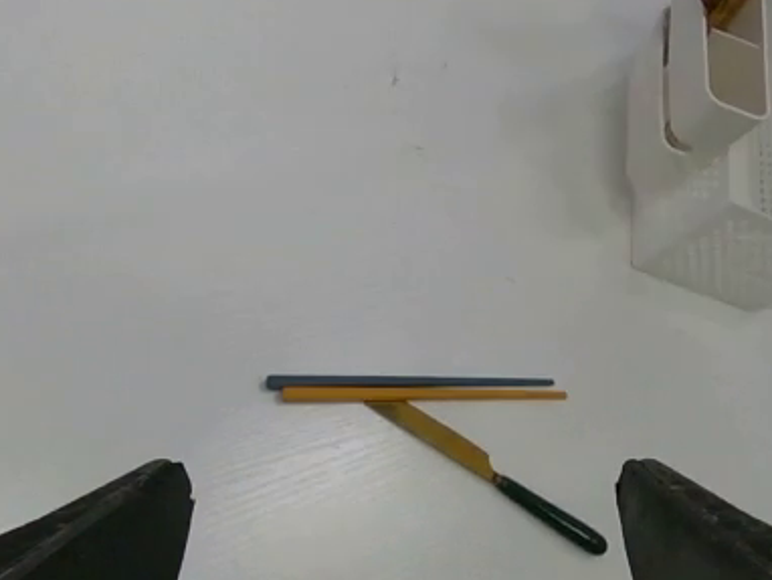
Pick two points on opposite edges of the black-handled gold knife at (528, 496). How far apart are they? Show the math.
Actual size: about 16.3 cm
Edge pixels: (386, 402), (605, 547)
Apparent size = sqrt((605 - 386)^2 + (547 - 402)^2) = 263 px
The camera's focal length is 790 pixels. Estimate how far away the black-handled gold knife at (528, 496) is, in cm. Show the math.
Depth = focal length * actual size / apparent size = 790 * 16.3 / 263 = 49.0 cm
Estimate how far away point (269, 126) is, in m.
0.483
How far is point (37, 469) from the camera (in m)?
0.374
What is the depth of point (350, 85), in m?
0.518
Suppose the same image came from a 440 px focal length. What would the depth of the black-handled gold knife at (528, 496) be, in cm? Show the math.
Depth = focal length * actual size / apparent size = 440 * 16.3 / 263 = 27.3 cm
